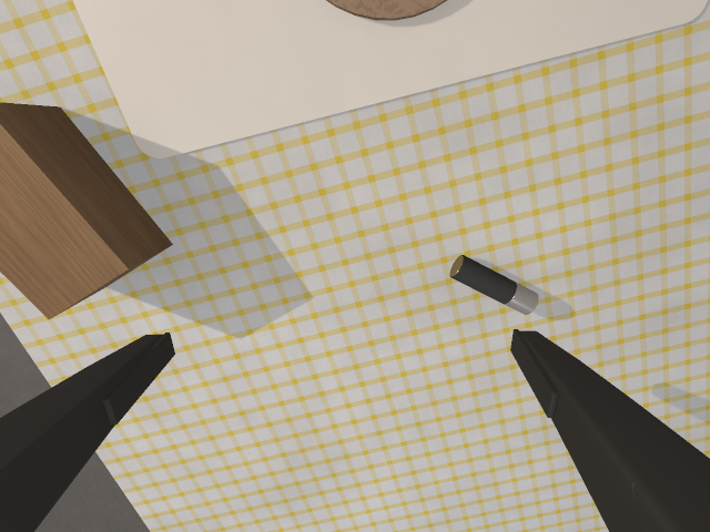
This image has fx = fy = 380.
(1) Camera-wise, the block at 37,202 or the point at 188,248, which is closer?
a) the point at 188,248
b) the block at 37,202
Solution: b
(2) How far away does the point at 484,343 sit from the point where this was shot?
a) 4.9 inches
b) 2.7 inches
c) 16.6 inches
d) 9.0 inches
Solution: d
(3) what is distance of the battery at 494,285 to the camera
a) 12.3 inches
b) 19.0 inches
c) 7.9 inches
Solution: c
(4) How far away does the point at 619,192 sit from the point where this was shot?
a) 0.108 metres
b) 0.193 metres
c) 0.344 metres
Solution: b
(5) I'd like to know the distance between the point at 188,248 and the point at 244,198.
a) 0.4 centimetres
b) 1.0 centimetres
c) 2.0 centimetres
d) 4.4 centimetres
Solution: d
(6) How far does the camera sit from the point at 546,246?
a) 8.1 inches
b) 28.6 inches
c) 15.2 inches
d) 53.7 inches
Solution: a
